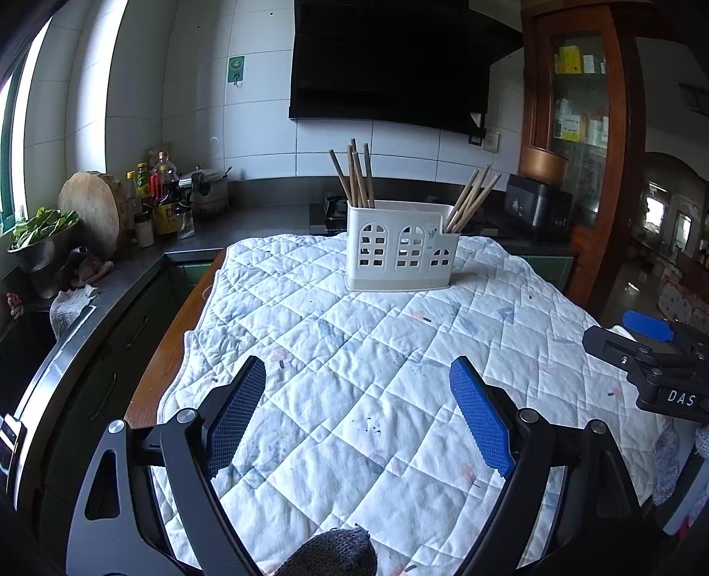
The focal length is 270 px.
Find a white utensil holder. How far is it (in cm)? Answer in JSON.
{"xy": [397, 247], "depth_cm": 43.1}
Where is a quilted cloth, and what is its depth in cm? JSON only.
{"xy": [358, 434], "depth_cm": 22.9}
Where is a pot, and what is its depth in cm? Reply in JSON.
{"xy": [540, 165], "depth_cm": 86.2}
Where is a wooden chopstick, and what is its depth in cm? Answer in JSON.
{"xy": [345, 187], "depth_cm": 38.4}
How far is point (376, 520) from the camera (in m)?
0.15
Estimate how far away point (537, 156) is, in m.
0.85
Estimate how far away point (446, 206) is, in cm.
47.1
